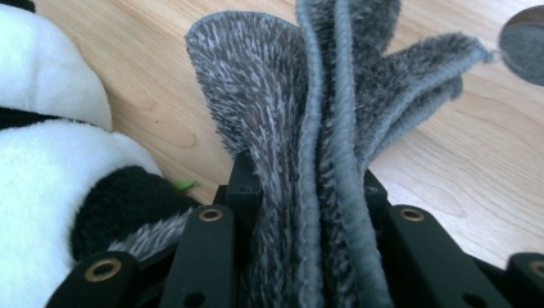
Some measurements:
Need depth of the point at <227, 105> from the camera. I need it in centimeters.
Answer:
The point at <227, 105> sits about 10.9 cm away.
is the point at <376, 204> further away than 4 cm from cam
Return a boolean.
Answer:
True
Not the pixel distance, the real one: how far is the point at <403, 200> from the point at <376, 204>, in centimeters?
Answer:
Somewhere around 8.5 cm.
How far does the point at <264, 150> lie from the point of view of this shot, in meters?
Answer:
Approximately 0.086 m.
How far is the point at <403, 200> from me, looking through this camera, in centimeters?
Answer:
Roughly 15.0 cm from the viewpoint.
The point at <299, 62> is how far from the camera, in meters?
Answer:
About 0.097 m.
